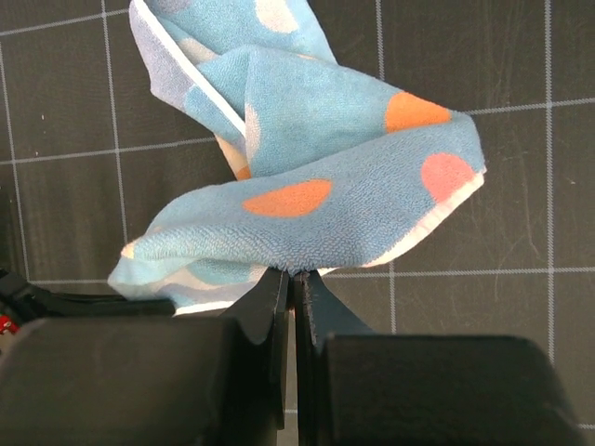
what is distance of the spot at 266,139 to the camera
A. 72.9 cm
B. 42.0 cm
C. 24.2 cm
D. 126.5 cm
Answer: C
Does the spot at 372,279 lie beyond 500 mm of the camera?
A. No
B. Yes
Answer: A
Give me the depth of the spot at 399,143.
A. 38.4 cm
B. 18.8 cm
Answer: B
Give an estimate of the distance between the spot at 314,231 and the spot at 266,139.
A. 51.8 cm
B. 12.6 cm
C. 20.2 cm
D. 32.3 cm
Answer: B
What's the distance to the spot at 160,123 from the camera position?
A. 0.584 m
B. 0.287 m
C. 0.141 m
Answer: B
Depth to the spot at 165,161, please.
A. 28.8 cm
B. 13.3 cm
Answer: A
